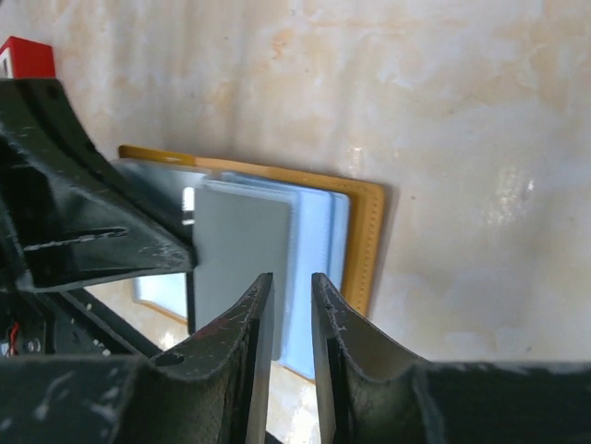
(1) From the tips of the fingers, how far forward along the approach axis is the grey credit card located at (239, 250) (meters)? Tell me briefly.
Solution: Roughly 0.035 metres ahead of the tips.
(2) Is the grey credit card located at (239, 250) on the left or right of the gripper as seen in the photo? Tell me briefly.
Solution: Left, no doubt.
